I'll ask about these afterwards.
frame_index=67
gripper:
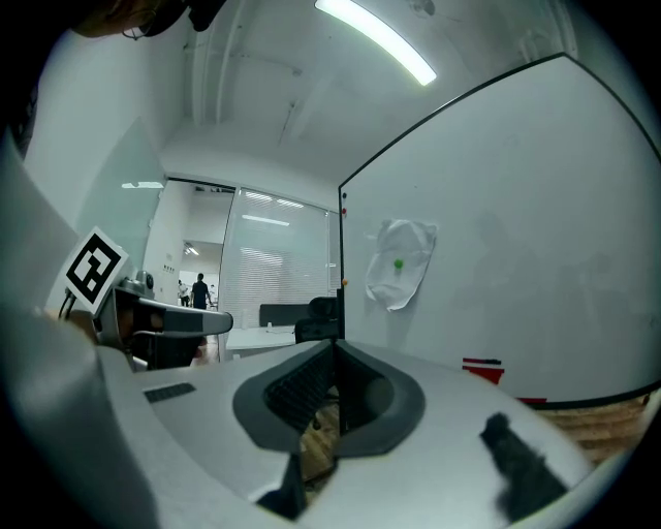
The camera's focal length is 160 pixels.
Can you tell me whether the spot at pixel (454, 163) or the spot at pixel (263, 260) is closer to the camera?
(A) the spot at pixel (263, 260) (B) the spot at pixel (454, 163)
B
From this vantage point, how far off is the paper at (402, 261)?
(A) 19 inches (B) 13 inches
A
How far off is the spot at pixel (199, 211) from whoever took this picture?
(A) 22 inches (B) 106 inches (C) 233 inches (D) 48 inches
B
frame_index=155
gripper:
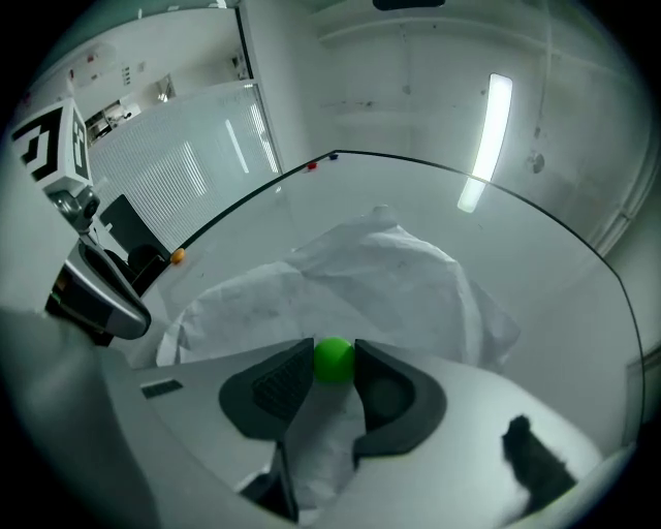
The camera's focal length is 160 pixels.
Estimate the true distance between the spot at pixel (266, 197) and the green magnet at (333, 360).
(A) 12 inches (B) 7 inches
A
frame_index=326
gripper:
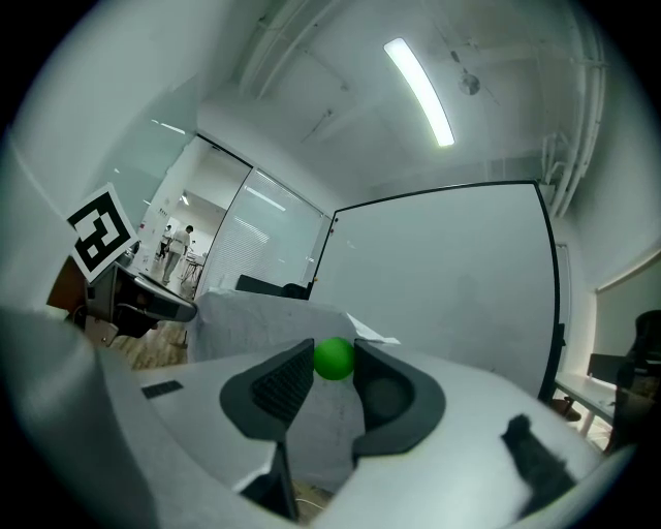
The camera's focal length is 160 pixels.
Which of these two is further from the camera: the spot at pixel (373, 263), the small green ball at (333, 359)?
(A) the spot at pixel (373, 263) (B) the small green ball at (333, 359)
A
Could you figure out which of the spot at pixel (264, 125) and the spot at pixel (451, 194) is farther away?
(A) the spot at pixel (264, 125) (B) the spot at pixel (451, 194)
A
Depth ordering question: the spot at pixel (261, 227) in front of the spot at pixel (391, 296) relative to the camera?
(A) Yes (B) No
B
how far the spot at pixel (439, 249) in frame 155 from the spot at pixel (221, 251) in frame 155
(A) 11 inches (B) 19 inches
A
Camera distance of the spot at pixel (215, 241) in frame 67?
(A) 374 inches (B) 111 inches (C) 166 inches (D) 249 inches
B
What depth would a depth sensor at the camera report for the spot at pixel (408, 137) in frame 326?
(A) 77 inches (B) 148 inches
A
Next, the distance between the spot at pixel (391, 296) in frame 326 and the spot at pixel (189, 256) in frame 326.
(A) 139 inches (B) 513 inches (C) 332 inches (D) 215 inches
A
